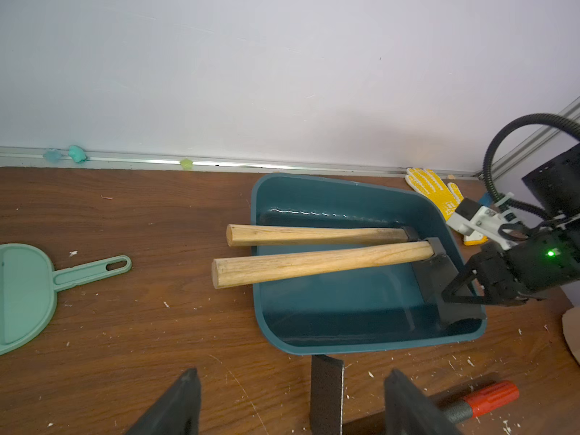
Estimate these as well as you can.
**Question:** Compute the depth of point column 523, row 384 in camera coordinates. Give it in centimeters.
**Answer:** 40.0 cm

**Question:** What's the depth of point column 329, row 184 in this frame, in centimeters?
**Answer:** 41.4 cm

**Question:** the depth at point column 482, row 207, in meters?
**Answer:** 0.347 m

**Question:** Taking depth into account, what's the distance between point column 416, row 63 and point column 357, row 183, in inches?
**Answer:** 7.7 in

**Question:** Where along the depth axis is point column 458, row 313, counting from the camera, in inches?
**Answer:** 14.1 in

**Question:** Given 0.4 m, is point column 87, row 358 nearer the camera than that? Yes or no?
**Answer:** Yes

